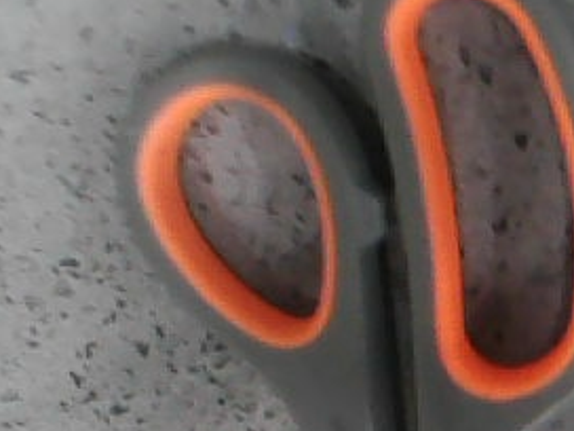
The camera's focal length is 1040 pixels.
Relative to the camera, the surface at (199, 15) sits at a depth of 17.5cm.
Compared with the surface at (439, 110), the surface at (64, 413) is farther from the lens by 3.4cm.
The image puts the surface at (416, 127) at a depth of 15.9cm.
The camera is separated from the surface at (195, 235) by 17.8cm.
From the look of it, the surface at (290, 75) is 16.6cm from the camera.
